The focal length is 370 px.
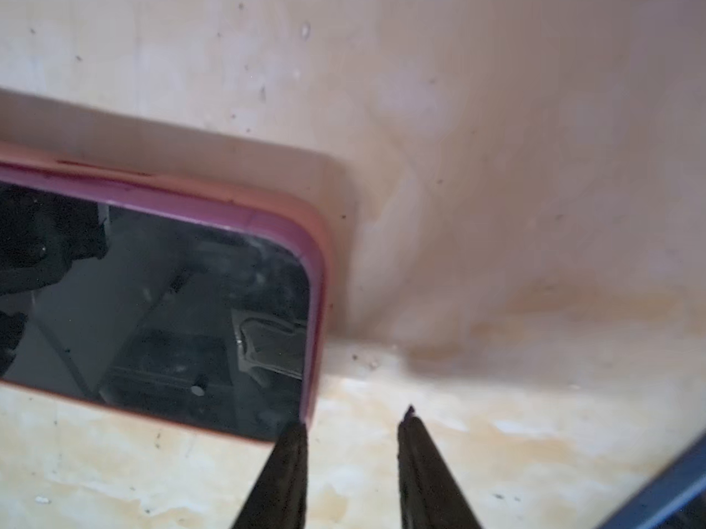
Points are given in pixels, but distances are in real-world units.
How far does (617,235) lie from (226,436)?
118 millimetres

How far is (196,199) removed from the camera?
8.3 cm

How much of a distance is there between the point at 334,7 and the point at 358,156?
1.10 inches

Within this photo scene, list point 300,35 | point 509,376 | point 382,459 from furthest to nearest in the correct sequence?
point 382,459 → point 509,376 → point 300,35

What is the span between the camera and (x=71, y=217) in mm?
87

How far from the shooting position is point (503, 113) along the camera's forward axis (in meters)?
0.075

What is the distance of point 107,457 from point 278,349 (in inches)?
3.88

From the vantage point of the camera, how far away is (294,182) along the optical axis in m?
0.087

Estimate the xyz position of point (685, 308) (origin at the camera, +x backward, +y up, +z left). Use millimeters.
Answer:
(-89, -9, -79)

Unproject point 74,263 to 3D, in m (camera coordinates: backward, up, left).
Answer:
(-0.093, 0.000, 0.070)

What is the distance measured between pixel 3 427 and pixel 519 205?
0.193 m

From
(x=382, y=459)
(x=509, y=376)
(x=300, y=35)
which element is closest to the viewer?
(x=300, y=35)

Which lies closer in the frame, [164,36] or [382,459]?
[164,36]

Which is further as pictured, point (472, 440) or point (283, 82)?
point (472, 440)

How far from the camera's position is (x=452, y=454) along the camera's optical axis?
0.397 feet

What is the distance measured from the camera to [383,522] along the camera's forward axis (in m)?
0.141

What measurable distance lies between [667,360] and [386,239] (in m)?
0.078

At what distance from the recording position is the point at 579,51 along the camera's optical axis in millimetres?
68

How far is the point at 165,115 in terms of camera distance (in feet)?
0.273

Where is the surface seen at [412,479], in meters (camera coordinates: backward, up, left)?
(-0.079, -0.041, -0.012)

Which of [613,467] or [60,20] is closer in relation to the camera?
[60,20]

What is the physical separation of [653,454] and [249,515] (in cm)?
11.4

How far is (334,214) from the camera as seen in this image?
3.52 inches
